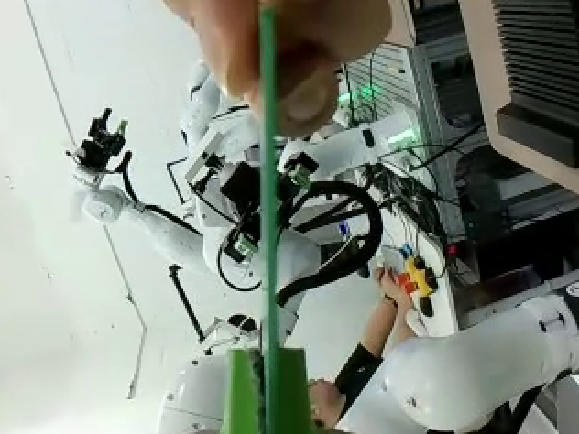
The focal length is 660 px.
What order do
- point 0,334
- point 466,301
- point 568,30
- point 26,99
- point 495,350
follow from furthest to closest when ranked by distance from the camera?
point 0,334
point 26,99
point 466,301
point 495,350
point 568,30

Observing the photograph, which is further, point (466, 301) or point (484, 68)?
point (466, 301)

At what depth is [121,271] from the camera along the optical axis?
518.3cm

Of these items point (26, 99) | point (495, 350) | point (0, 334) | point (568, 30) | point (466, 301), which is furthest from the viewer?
point (0, 334)

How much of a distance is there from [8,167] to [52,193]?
40.1cm

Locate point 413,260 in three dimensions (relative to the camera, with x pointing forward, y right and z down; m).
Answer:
(2.183, 0.415, 0.147)

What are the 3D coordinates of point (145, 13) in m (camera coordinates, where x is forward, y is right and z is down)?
(4.499, -1.020, -1.459)

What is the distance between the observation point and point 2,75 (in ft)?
14.78

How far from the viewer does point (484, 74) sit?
84.0 centimetres

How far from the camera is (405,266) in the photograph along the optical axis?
2.29 metres

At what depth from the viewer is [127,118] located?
472.0 centimetres

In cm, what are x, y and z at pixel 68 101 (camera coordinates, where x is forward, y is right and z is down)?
(463.6, -162.4, -85.3)

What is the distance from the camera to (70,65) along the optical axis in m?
4.55

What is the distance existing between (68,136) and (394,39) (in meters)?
3.52

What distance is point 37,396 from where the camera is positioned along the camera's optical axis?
15.834 feet

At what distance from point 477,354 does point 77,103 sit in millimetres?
4377

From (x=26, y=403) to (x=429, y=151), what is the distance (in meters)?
4.12

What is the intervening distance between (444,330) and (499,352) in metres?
1.49

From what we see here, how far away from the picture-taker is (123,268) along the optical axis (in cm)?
517.8

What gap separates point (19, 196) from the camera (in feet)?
15.87

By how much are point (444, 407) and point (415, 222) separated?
146.1 centimetres

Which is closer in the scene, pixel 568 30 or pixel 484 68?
pixel 568 30
